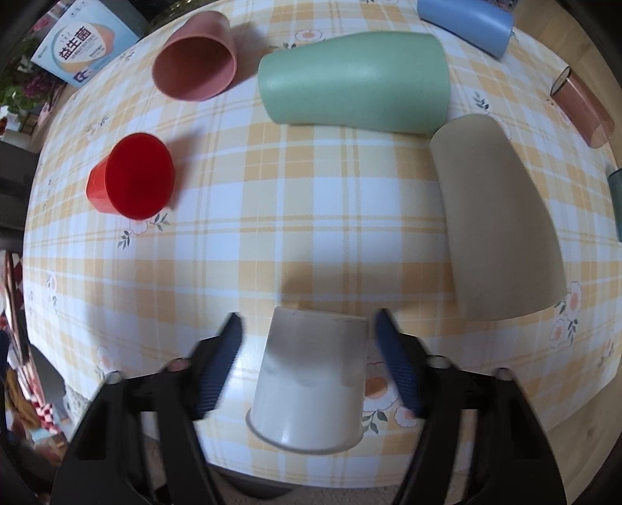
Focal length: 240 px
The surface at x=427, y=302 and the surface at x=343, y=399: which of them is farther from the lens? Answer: The farther one is the surface at x=427, y=302.
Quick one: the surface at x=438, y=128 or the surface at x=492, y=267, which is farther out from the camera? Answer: the surface at x=438, y=128
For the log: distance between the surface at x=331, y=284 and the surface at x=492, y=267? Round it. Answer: I get 9 centimeters.
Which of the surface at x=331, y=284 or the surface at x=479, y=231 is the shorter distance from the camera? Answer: Going with the surface at x=479, y=231.
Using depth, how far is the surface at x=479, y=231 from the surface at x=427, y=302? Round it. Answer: Straight line: 6 centimeters.
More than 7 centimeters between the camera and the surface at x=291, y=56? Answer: yes
